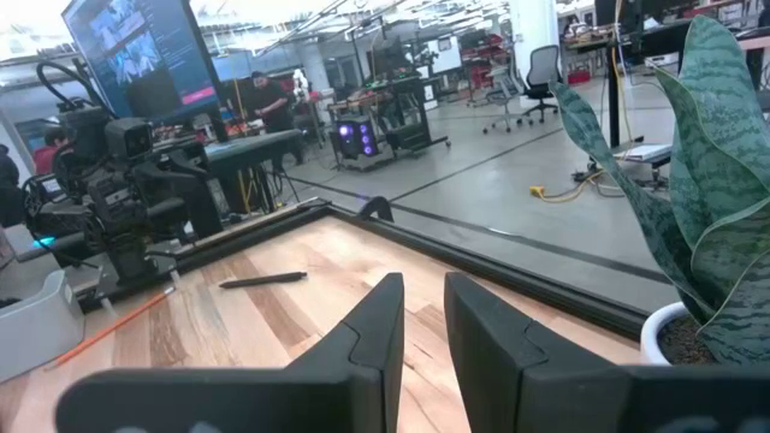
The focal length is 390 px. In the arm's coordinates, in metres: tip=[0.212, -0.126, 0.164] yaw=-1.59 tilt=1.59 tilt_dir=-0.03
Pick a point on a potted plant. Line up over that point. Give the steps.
Potted plant: pixel (712, 259)
Spot straight below the gripper: below the image
Gap right in the image ~ 0.132 m
Gap up in the image ~ 0.063 m
Image right, in the arm's axes = (cos(yaw), sin(yaw)) = (cos(-1.59), sin(-1.59)) = (-0.019, -1.000)
Image up, in the arm's axes = (-sin(yaw), cos(yaw)) = (1.000, -0.019)
Move = gap right * image right + gap up * image up = 0.132 * (-0.019, -1.000) + 0.063 * (1.000, -0.019) = (0.060, -0.133) m
Goal = tip + move = (0.212, -0.126) + (0.060, -0.133) = (0.272, -0.259) m
Length of the move = sqrt(0.060**2 + (-0.133)**2) = 0.146 m
Lined up before moving (within 0.02 m)? 0.146 >= 0.02, so no
